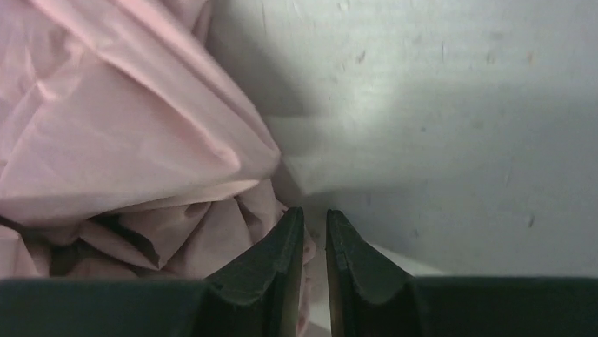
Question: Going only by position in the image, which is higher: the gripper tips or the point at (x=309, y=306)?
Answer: the gripper tips

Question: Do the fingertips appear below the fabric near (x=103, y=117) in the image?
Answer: yes

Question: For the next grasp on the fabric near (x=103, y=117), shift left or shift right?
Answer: left

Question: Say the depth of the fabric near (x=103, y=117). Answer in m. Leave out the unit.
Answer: 0.101

